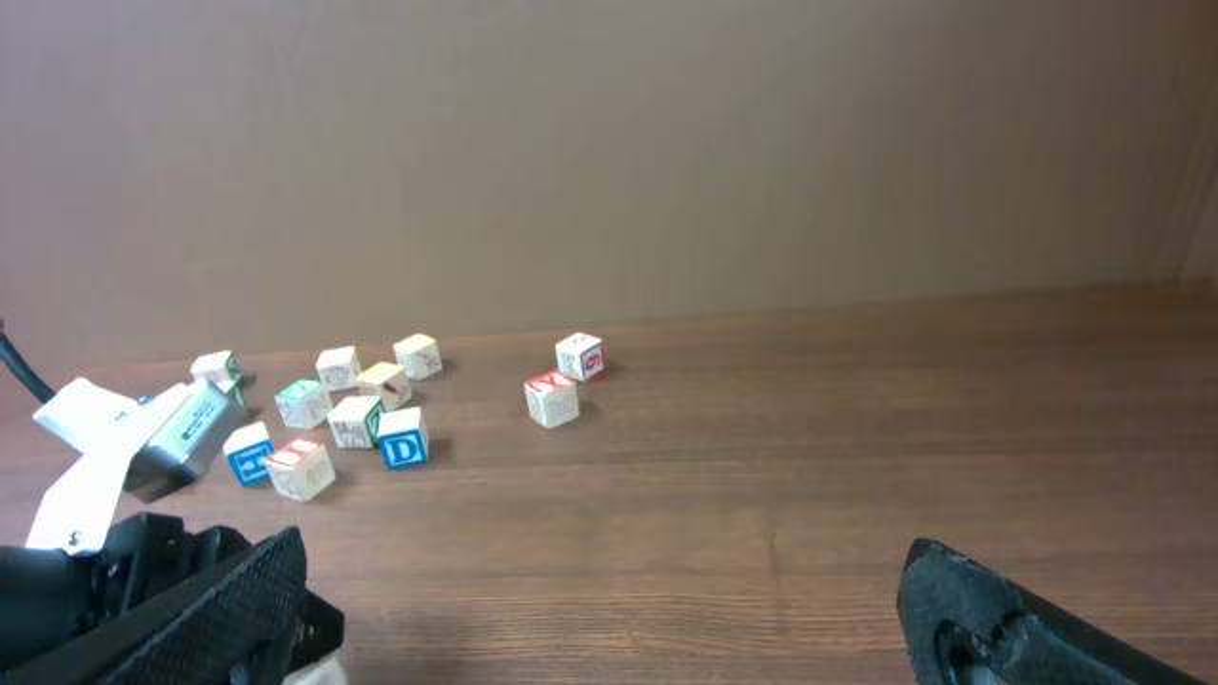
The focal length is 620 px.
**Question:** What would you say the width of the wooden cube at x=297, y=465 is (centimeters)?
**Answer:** 3.8 centimeters

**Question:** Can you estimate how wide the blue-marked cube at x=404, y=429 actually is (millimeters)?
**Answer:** About 35 millimeters across.

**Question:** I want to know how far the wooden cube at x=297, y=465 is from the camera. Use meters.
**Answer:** It's about 0.414 meters away.

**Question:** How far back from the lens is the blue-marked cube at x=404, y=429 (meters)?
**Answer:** The camera is 0.437 meters from the blue-marked cube at x=404, y=429.

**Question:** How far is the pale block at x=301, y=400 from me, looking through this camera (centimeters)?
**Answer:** The depth is 49.9 centimeters.

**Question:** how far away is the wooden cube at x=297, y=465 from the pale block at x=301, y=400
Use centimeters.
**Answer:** It's about 10.0 centimeters.

